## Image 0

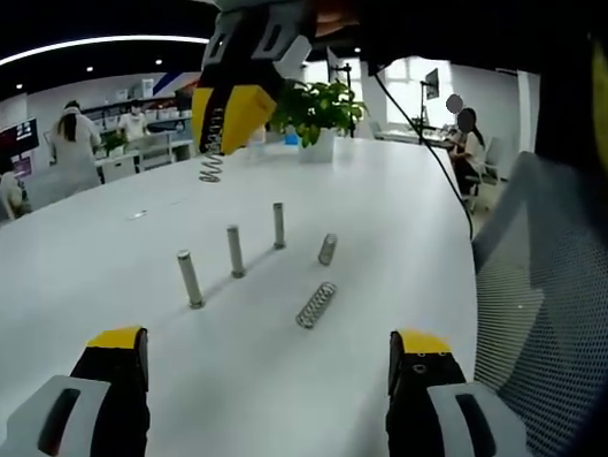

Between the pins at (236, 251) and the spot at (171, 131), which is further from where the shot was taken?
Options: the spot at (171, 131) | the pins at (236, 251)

the spot at (171, 131)

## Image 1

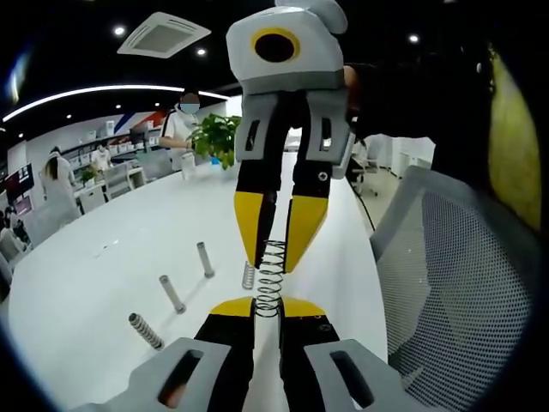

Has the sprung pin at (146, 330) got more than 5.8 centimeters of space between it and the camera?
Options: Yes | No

Yes

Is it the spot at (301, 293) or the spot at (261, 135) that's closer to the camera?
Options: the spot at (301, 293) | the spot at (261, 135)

the spot at (261, 135)

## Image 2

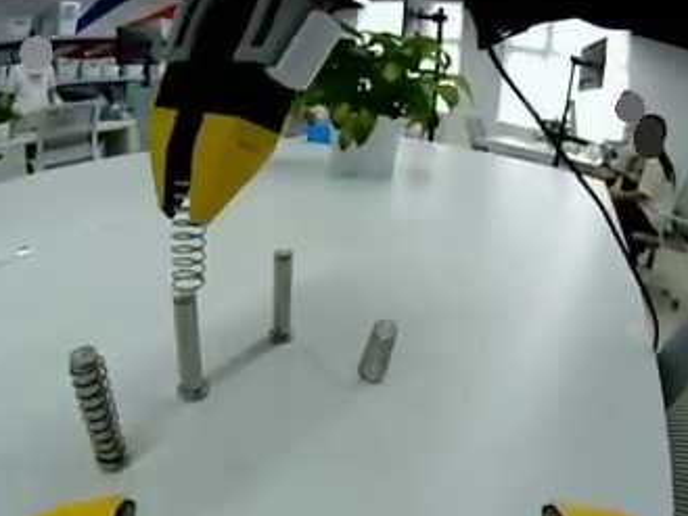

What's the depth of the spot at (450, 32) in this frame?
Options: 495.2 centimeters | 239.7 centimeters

495.2 centimeters

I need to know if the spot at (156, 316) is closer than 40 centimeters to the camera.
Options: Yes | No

Yes

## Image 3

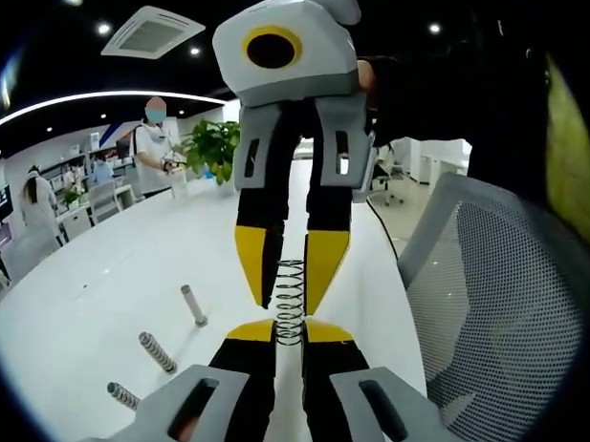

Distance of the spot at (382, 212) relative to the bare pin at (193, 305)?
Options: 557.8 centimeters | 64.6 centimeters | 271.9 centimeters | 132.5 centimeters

271.9 centimeters

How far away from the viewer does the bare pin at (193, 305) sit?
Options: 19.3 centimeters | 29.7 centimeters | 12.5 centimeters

19.3 centimeters

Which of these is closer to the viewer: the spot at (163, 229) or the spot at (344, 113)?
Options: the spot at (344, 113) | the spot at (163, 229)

the spot at (344, 113)

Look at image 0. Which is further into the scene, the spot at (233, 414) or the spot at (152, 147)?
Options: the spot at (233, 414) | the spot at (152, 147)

the spot at (152, 147)

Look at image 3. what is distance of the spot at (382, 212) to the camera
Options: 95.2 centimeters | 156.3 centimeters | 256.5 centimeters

256.5 centimeters

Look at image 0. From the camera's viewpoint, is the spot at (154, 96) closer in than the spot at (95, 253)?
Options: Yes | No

No

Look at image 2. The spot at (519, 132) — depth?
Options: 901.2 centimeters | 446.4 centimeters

446.4 centimeters

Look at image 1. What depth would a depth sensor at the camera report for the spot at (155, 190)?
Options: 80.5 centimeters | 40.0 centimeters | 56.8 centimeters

80.5 centimeters

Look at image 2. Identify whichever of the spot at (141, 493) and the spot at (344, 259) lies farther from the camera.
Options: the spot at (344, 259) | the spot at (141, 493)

the spot at (344, 259)

